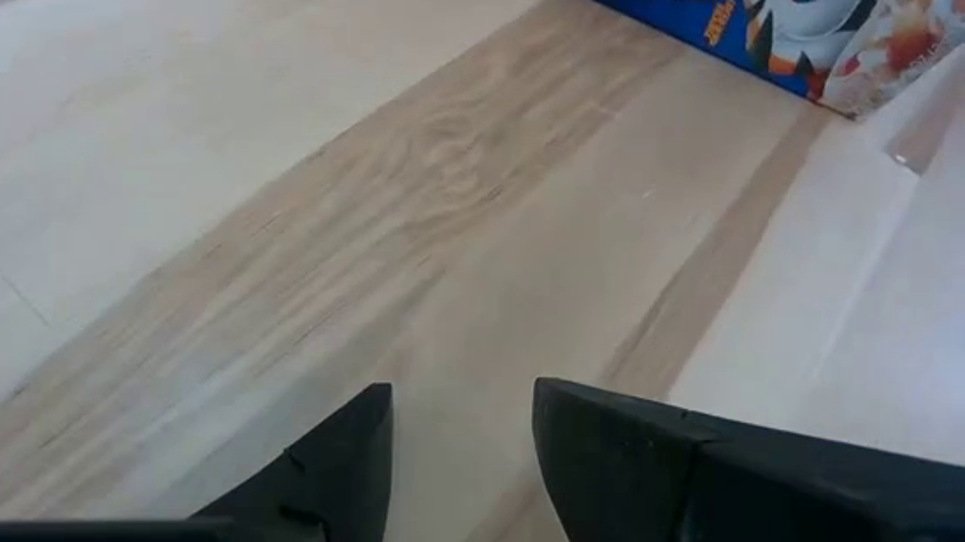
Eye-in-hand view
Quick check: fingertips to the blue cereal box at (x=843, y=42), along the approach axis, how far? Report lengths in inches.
Roughly 3.7 in ahead of the tips.
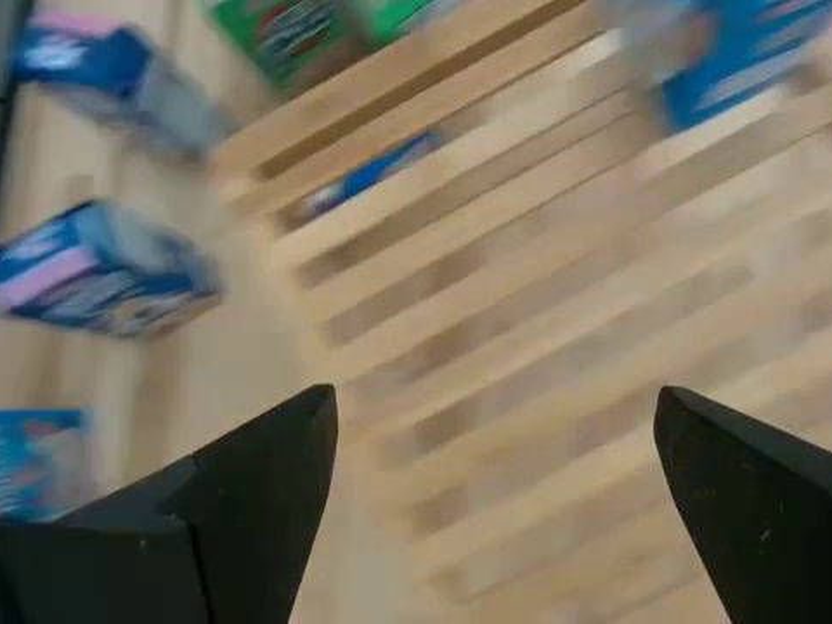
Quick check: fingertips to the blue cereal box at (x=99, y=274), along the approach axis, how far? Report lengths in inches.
Roughly 8.0 in ahead of the tips.
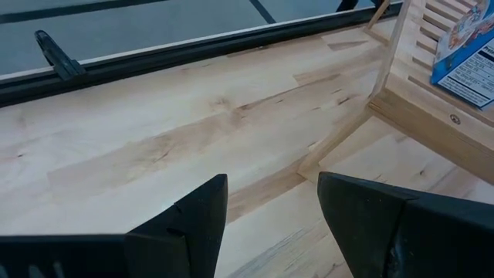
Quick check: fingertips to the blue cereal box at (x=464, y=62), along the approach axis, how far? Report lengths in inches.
Roughly 3.3 in ahead of the tips.
